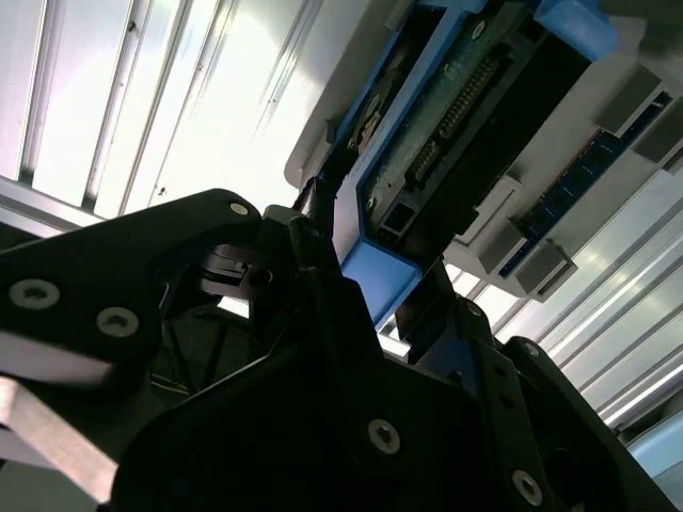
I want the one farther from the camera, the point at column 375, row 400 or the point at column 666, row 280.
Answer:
Looks like the point at column 666, row 280.
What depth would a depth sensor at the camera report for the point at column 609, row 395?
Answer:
About 39.5 cm.
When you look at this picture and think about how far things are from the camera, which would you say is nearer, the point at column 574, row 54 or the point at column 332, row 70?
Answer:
The point at column 574, row 54, I think.
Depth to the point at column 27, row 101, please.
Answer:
I'd say 24.7 cm.
